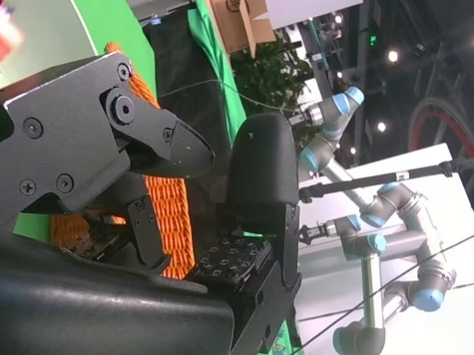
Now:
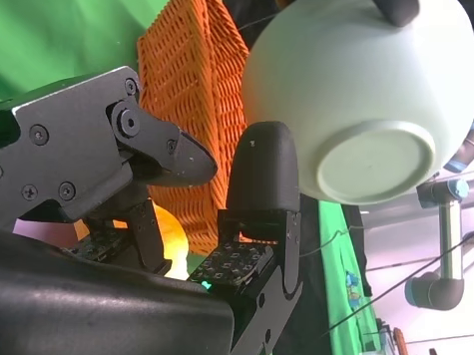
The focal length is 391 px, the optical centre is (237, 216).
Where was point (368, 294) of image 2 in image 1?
[297, 344]
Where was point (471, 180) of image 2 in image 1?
[388, 235]
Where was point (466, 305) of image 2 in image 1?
[387, 354]
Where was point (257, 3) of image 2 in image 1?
[192, 69]
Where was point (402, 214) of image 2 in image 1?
[330, 266]
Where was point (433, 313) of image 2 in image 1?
out of view
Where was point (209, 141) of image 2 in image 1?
hidden
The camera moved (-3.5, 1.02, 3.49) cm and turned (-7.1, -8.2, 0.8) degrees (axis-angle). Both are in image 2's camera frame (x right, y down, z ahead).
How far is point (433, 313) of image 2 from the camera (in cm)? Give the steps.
Same point in image 1: out of view, so can't triangulate
Depth: about 182.6 cm
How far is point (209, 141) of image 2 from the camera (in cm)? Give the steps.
Same point in image 1: hidden, so can't triangulate
Depth: about 28.6 cm
